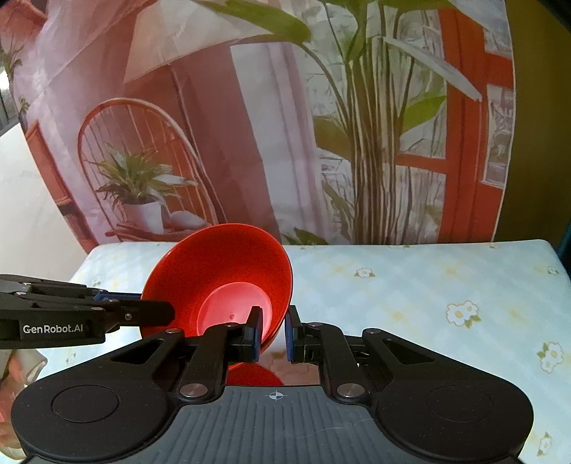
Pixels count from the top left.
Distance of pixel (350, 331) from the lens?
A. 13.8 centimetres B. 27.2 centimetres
B
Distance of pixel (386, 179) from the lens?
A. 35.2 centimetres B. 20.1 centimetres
A
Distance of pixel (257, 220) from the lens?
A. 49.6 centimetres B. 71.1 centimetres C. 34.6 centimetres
A
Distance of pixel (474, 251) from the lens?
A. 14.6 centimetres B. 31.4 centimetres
B
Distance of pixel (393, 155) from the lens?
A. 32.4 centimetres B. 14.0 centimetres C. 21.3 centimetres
A
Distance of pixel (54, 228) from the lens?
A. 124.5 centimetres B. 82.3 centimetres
B
